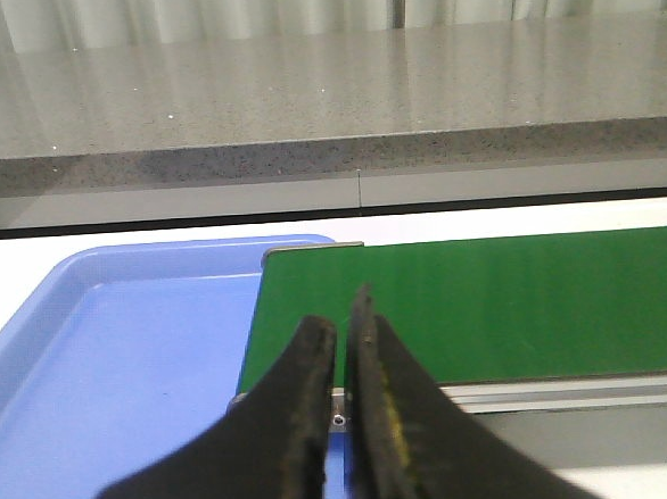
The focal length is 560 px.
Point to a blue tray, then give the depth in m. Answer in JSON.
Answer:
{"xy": [129, 351], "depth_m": 0.449}

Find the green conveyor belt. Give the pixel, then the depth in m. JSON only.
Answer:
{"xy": [492, 305], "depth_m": 0.359}

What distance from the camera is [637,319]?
0.334 metres

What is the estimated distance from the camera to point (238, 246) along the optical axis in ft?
1.717

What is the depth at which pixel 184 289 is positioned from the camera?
519 millimetres

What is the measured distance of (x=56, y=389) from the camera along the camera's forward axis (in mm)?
419

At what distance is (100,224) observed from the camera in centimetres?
63.7

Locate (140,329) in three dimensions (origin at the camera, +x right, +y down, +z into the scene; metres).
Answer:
(-0.160, 0.066, 0.472)

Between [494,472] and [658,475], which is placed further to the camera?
[658,475]

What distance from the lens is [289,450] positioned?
0.220 feet

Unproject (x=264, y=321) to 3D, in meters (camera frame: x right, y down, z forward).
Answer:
(-0.045, 0.047, 0.370)

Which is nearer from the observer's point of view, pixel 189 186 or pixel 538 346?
pixel 538 346

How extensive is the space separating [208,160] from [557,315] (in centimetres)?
38.7

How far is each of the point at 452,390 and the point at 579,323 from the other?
9.4 cm

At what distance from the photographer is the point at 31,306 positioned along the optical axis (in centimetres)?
46.6

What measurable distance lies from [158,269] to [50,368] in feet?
0.421

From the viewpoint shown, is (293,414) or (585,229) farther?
(585,229)

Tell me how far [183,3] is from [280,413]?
110.0cm

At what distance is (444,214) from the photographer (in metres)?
0.609
